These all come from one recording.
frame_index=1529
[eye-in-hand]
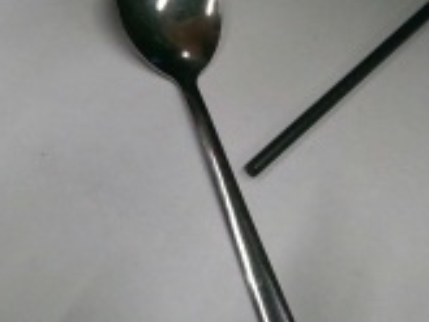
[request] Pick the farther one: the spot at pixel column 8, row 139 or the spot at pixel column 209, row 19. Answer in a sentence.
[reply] It's the spot at pixel column 209, row 19.
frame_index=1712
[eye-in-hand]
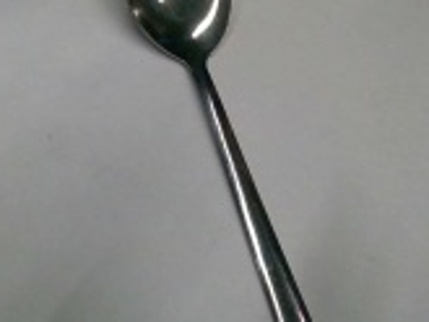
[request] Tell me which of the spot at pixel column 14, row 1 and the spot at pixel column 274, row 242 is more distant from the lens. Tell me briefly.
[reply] Farther: the spot at pixel column 14, row 1
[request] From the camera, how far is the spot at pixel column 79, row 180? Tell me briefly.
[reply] Somewhere near 14.6 cm.
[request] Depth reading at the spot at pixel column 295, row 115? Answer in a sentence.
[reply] The spot at pixel column 295, row 115 sits about 17.2 cm away.
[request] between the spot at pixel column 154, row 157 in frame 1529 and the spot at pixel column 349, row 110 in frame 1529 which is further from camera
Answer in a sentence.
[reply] The spot at pixel column 349, row 110 in frame 1529, it's more distant.
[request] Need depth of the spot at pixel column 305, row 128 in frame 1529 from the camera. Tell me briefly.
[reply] Somewhere near 17.7 cm.
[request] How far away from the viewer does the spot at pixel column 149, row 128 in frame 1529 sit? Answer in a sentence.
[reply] That's 16.7 cm.
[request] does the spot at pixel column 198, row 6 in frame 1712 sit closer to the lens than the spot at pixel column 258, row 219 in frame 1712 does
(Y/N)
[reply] N
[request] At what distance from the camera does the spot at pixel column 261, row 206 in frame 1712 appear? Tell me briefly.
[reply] Estimated at 15.1 cm.
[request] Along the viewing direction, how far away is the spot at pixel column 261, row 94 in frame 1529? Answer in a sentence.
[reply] I'd estimate 18.3 cm.
